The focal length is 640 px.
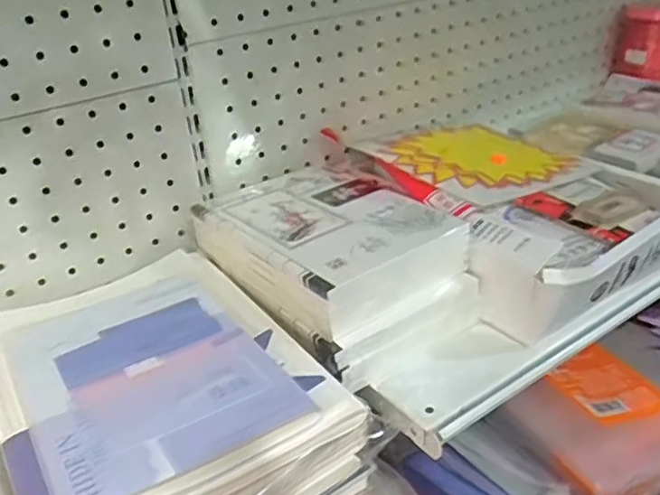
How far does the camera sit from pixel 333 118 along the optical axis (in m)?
0.636

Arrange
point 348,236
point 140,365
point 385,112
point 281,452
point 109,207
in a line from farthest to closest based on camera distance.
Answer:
1. point 385,112
2. point 109,207
3. point 348,236
4. point 140,365
5. point 281,452

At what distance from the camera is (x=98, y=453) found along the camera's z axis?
33.8 centimetres

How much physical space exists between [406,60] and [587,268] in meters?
0.320

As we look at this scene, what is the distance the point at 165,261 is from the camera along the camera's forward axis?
0.551 metres

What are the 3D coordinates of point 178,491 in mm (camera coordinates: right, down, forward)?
(-77, 125, 326)

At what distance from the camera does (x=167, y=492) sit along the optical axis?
1.057ft

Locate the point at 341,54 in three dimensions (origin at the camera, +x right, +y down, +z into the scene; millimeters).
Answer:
(11, -186, 615)

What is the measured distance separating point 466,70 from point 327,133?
205mm

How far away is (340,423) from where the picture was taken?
1.235 ft

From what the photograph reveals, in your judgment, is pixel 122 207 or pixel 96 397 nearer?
pixel 96 397

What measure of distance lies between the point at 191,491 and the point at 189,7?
0.377 meters

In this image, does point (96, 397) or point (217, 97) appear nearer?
point (96, 397)

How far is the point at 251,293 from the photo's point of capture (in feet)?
1.643

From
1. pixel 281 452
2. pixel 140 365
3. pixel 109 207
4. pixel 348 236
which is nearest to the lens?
pixel 281 452

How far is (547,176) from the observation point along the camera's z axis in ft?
1.946

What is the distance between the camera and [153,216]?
22.11 inches

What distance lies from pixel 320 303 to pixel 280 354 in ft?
0.141

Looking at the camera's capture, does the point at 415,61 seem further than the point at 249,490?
Yes

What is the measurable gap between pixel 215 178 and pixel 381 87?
200 mm

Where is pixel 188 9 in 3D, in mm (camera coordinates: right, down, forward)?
(-116, -195, 520)

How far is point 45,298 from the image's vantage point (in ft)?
1.731

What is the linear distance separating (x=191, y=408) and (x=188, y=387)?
0.019 meters
